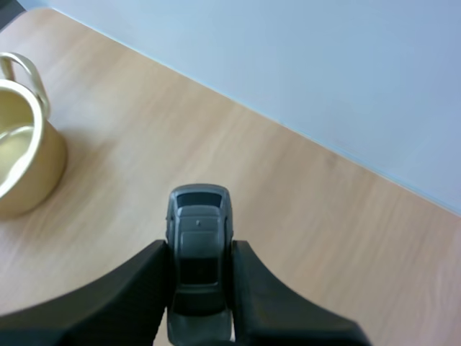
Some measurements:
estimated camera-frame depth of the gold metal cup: 27.6 centimetres
